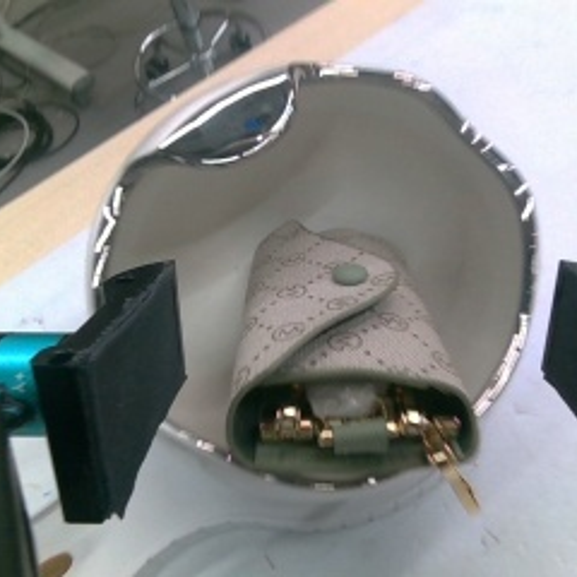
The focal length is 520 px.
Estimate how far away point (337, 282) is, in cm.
15.4
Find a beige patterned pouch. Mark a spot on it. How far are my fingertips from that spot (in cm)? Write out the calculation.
Where the fingertips would meet: at (362, 323), depth ≈ 11.4 cm
Beige patterned pouch: at (349, 412), depth ≈ 12.9 cm
Forward = object depth - fingertip depth = 12.9 - 11.4 = 1.5 cm
Right of the fingertips ≈ -0.2 cm
Down from the fingertips ≈ 2.3 cm
Total distance = sqrt(forward^2 + right^2 + down^2) = sqrt(1.5^2 + (-0.2)^2 + 2.3^2) = 2.8 cm
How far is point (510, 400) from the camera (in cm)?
21.2
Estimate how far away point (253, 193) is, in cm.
20.4
